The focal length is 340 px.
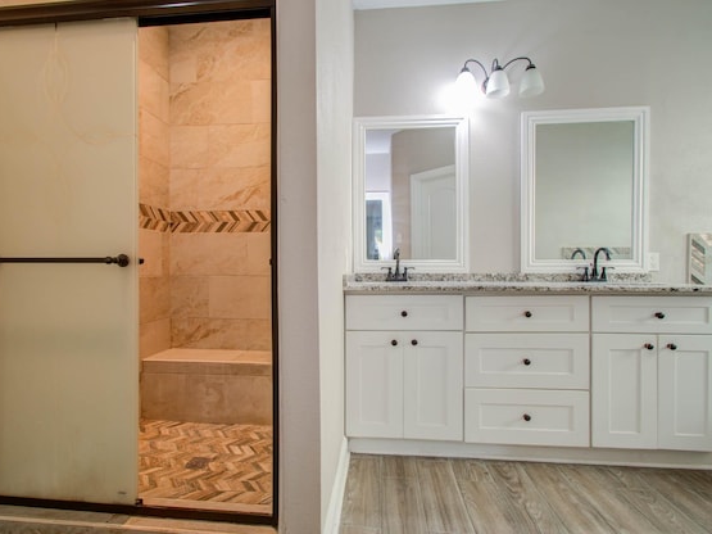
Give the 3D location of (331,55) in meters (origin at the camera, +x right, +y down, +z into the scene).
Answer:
(-0.10, -0.82, 1.34)

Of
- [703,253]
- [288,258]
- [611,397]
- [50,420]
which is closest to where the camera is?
[288,258]

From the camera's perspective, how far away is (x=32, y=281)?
4.06 feet

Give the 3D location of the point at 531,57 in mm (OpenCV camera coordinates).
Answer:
(1084, -1302, 2186)

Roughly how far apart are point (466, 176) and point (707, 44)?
5.19 feet

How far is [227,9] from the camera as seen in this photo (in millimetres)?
1144

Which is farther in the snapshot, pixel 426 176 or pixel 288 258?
pixel 426 176

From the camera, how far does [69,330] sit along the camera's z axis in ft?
4.04

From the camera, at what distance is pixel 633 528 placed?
1321 mm

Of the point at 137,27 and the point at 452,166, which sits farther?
the point at 452,166

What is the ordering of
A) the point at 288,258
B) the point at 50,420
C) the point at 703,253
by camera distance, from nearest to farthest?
the point at 288,258 → the point at 50,420 → the point at 703,253

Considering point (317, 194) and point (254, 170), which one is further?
point (254, 170)

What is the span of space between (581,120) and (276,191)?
6.72ft

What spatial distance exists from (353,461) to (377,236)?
1.27m

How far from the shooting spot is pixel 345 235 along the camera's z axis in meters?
1.96

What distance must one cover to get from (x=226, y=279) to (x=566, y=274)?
2.26 meters

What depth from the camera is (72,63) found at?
4.01 feet

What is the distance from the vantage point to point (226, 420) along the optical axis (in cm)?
206

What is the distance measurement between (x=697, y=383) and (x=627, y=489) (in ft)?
1.97

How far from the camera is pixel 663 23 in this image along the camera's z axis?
2.14 meters

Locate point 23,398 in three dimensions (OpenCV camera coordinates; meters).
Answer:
(-1.24, 0.49, 1.23)

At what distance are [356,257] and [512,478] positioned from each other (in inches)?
54.7

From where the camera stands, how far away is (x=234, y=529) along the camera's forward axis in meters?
1.11
